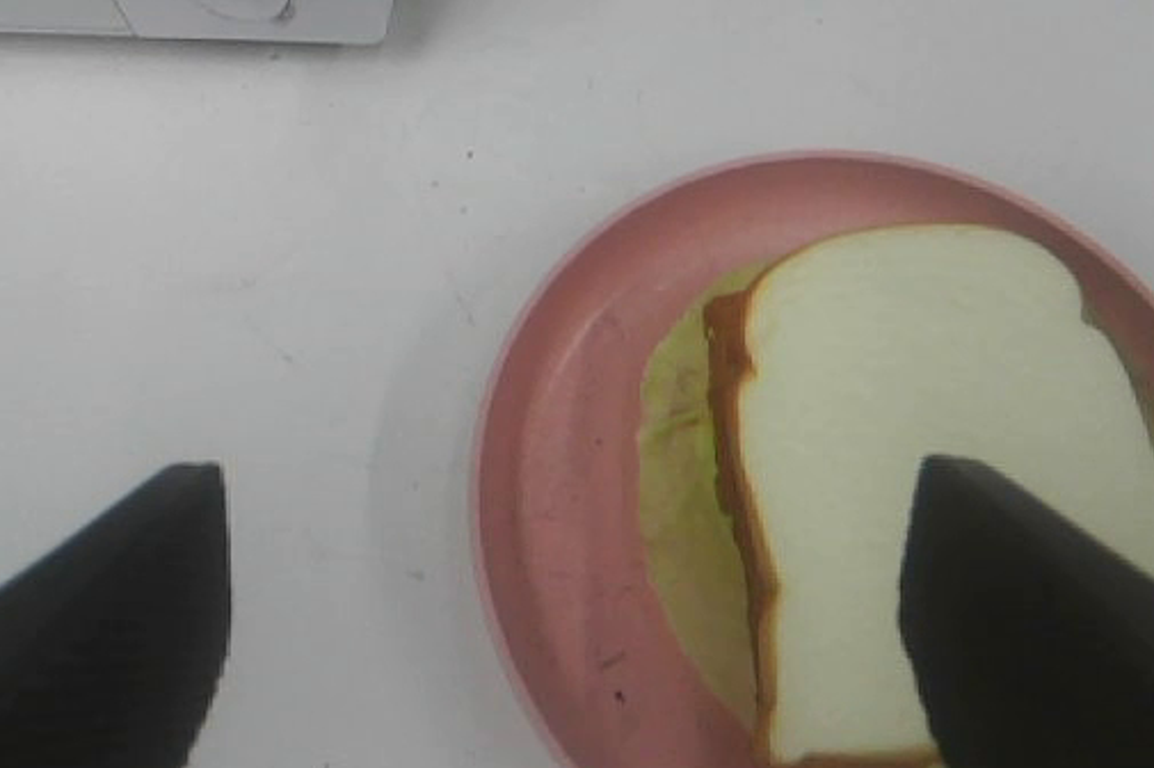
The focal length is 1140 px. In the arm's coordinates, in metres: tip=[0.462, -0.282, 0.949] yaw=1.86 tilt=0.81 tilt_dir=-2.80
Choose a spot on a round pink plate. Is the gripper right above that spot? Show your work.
Round pink plate: pixel (650, 746)
Spot straight below the gripper: (593, 694)
Gap right in the image ≈ 0.015 m
Gap up in the image ≈ -0.013 m
Image right, in the arm's axes = (cos(yaw), sin(yaw)) = (cos(1.86), sin(1.86)) = (-0.285, 0.958)
Image up, in the arm's axes = (-sin(yaw), cos(yaw)) = (-0.958, -0.285)
Move = gap right × image right + gap up × image up = 0.015 × (-0.285, 0.958) + (-0.013) × (-0.958, -0.285) = (0.008, 0.018) m
Target = tip + move = (0.462, -0.282) + (0.008, 0.018) = (0.470, -0.264) m
Distance to move = √(0.008² + 0.018²) = 0.01970 m
Lined up (within 0.02 m)? 0.01970 < 0.02, so yes
